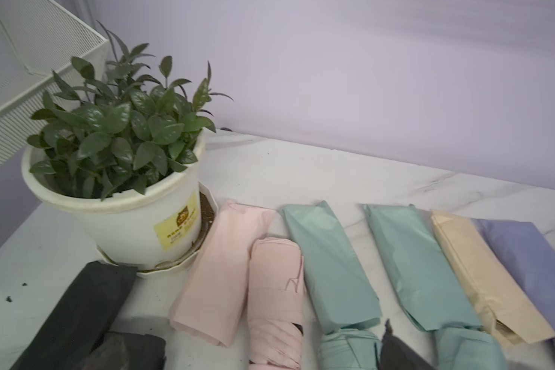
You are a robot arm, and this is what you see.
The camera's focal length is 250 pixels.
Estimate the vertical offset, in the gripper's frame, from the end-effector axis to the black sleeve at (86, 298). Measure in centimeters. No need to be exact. 11 cm down
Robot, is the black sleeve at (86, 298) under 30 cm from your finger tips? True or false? true
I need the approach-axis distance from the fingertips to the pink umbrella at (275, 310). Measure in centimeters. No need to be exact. around 13 cm
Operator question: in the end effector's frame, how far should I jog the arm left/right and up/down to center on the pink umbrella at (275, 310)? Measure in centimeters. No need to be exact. 2 cm to the right, then 12 cm down
